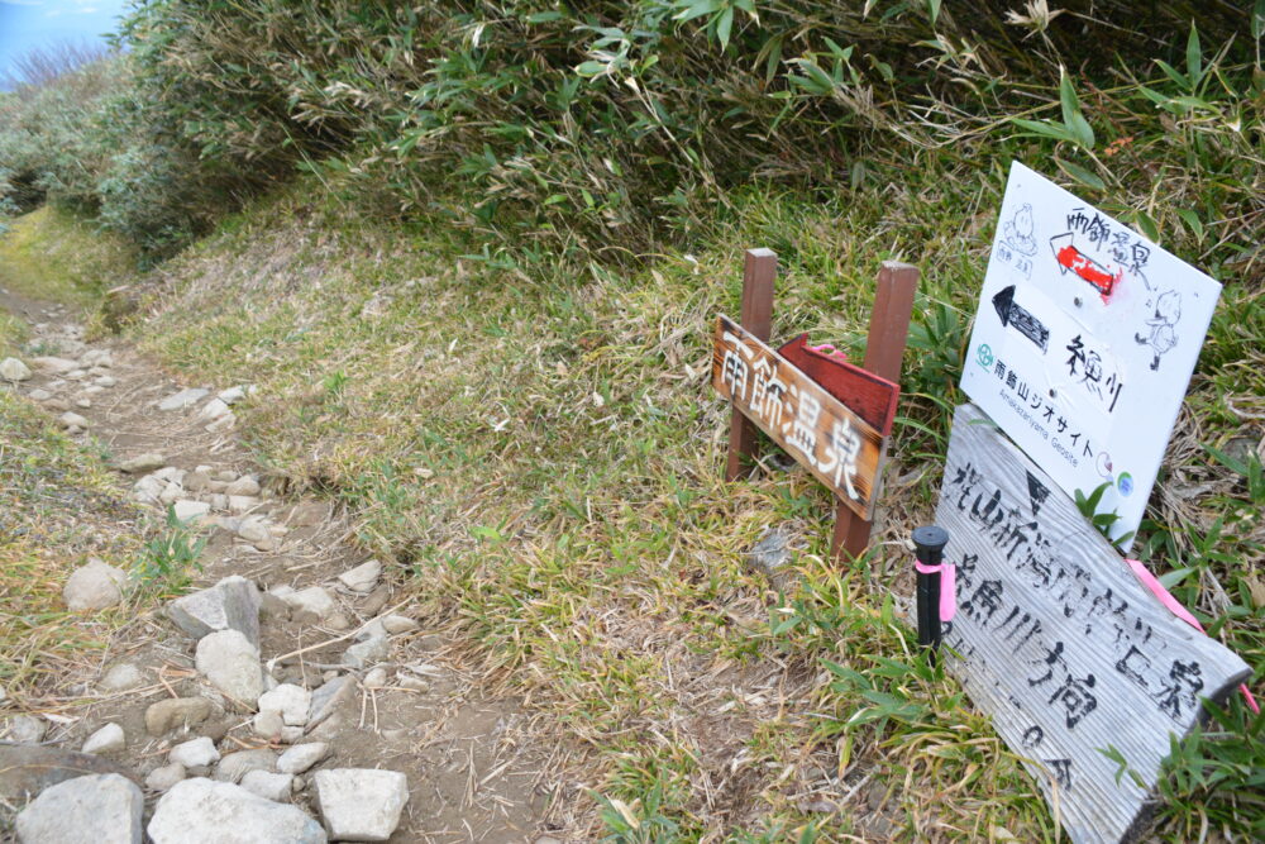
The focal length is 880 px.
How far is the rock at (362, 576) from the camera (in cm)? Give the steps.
Edges: (340, 583), (381, 564)
True size: about 17.9 cm
Size in the image = sqrt((381 - 340)^2 + (583 - 564)^2) = 45 px
Distance = focal length * true size / size in the image = 880 * 17.9 / 45 = 350.0 cm
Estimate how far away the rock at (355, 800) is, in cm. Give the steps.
Edges: (315, 796), (409, 796)
True size: about 25.5 cm
Size in the image = 409 - 315 = 94 px
Distance = focal length * true size / size in the image = 880 * 25.5 / 94 = 238.7 cm
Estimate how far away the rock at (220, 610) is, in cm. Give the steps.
Edges: (167, 610), (260, 610)
True size: about 31.3 cm
Size in the image = 260 - 167 = 93 px
Distance = focal length * true size / size in the image = 880 * 31.3 / 93 = 296.2 cm
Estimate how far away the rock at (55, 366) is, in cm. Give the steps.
Edges: (32, 365), (79, 365)
True size: about 33.5 cm
Size in the image = 79 - 32 = 47 px
Distance = focal length * true size / size in the image = 880 * 33.5 / 47 = 627.2 cm
